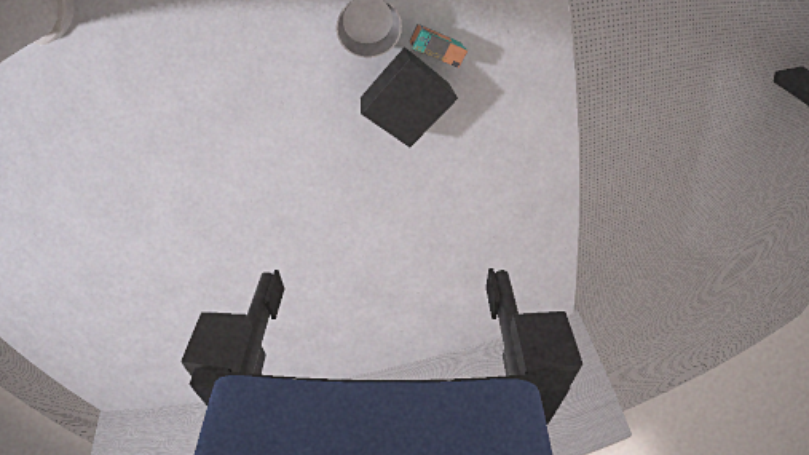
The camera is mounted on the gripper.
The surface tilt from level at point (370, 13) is 0°.
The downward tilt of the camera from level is 48°.
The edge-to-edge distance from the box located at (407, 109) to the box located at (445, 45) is 0.8 centimeters.
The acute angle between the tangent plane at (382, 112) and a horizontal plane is 0°.
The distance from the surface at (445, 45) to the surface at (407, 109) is 7.9 centimeters.
